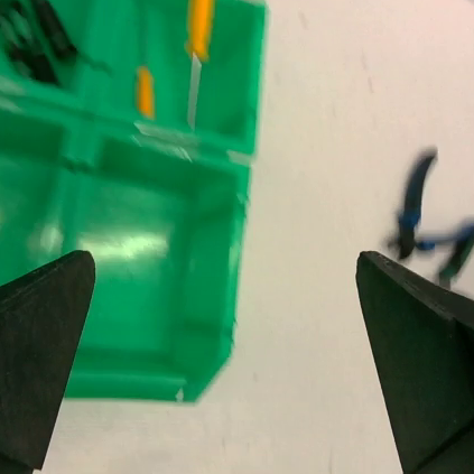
<question>How far must you still advance to be level with the yellow screwdriver at column 201, row 3?</question>
<answer>Approx. 27.6 cm.</answer>
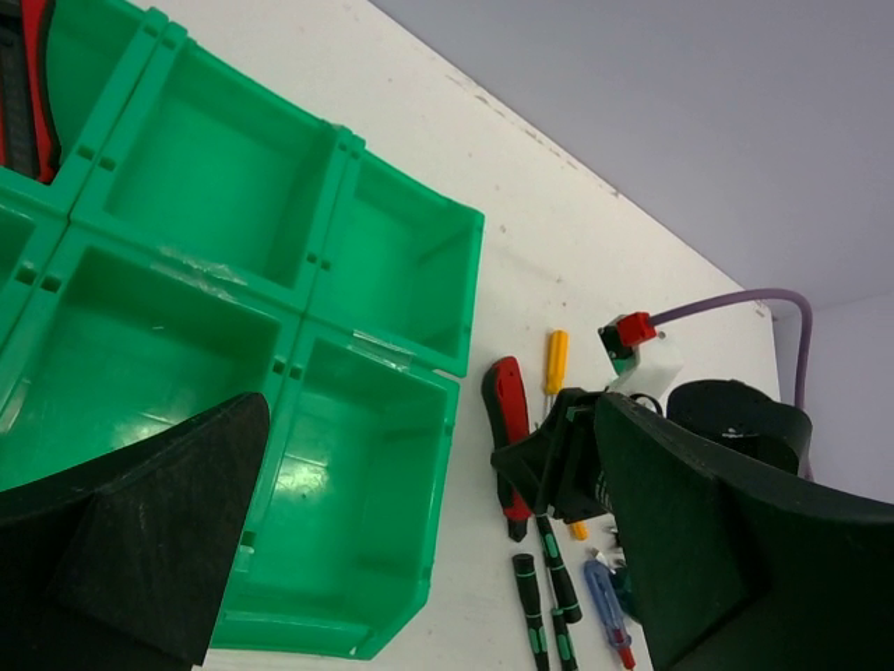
<question>How far must you still advance to be level with the green bin tray at column 122, row 348?</question>
<answer>Approx. 11.6 cm.</answer>
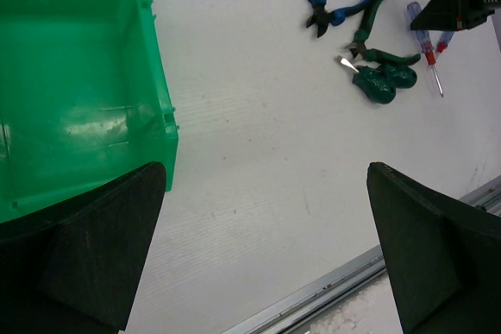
<question>How far must you still advance to be level with the green bin tray at column 87, row 111?</question>
<answer>Approx. 11.3 cm.</answer>
